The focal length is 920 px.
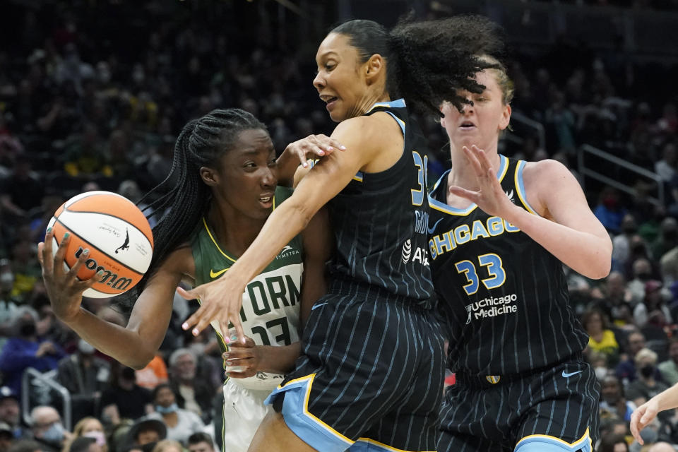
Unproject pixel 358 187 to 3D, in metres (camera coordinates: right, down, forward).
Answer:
(0.06, -0.13, 3.06)

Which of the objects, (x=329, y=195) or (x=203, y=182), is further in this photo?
(x=203, y=182)

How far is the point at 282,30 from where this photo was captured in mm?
17359

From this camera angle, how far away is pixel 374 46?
10.5ft

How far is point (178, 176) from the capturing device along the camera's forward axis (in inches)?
140

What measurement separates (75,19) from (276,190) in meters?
12.8

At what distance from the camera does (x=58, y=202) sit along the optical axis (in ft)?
32.6

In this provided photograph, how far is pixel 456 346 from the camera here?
3.79 m

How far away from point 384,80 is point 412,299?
0.78 m

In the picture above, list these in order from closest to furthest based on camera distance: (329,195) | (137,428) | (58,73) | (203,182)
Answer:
(329,195) → (203,182) → (137,428) → (58,73)

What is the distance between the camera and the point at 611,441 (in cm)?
664

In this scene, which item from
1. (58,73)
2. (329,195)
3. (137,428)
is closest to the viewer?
(329,195)

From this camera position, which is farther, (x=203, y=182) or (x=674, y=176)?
(x=674, y=176)

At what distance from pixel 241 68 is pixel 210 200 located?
12132 millimetres

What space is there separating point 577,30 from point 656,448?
1392cm

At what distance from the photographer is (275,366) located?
3098 millimetres

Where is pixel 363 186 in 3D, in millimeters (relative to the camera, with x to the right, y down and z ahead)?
(81, -130, 3055)

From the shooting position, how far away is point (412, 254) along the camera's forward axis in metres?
3.19

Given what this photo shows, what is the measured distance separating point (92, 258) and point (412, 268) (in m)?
1.07

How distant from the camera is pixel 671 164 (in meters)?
15.3

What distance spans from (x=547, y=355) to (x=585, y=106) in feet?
47.3

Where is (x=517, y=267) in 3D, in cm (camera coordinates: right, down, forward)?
(70, 16, 364)

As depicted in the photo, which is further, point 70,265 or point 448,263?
point 448,263
